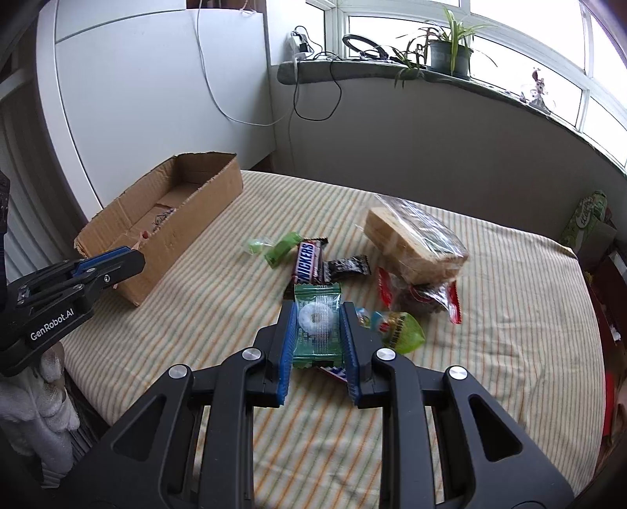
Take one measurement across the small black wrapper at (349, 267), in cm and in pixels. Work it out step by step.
Actual size: about 4.5 cm
Edge pixels: (327, 272), (368, 264)
Apparent size = sqrt((368 - 327)^2 + (272 - 264)^2) = 42 px
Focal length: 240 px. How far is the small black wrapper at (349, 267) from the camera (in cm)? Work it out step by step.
Distance = focal length * actual size / apparent size = 240 * 4.5 / 42 = 25.7 cm
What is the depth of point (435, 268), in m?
0.197
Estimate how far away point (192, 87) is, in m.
0.414
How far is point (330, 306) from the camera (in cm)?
12.0
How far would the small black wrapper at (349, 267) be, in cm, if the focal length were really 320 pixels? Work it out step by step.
Distance = focal length * actual size / apparent size = 320 * 4.5 / 42 = 34.3 cm
